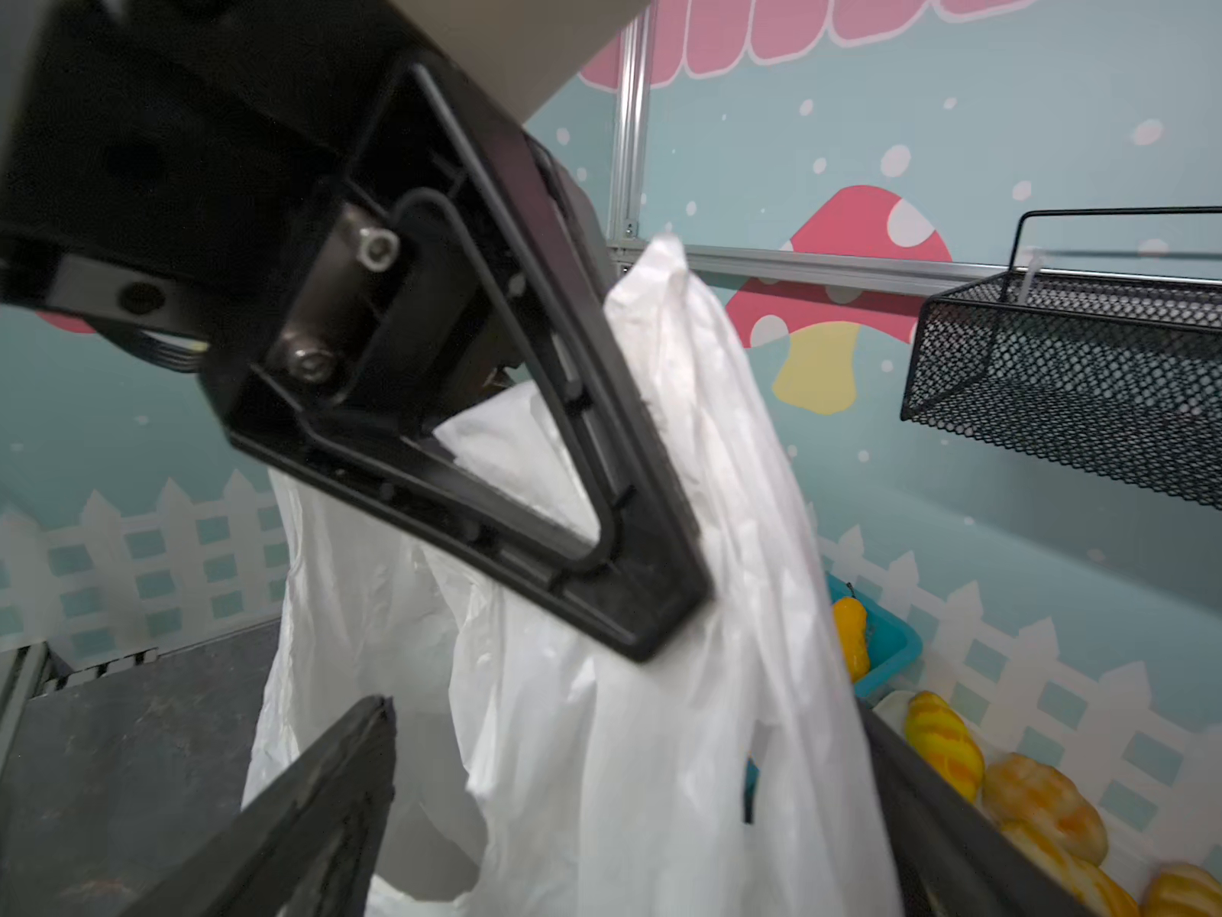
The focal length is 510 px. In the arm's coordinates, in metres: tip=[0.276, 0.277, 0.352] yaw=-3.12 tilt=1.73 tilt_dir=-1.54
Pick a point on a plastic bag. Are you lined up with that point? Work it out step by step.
Plastic bag: at (599, 750)
Spot straight below the gripper: (604, 732)
Gap right in the picture ≈ -0.002 m
Gap up in the picture ≈ -0.016 m
Picture right, in the arm's axes = (cos(yaw), sin(yaw)) = (cos(-3.12), sin(-3.12)) = (-1.000, -0.022)
Picture up, in the arm's axes = (-sin(yaw), cos(yaw)) = (0.022, -1.000)
Move = gap right · picture right + gap up · picture up = -0.002 · (-1.000, -0.022) + (-0.016) · (0.022, -1.000) = (0.002, 0.016) m
Target = tip + move = (0.276, 0.277) + (0.002, 0.016) = (0.278, 0.293) m
Distance to move = √(0.002² + 0.016²) = 0.016 m
Lined up (within 0.02 m)? 0.016 < 0.02, so yes
